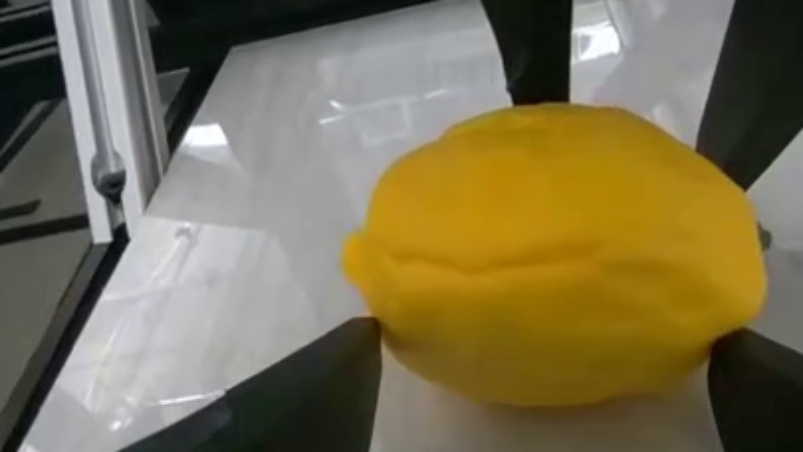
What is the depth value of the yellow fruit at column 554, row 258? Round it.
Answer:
8 cm
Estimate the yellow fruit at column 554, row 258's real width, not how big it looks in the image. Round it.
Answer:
6 cm
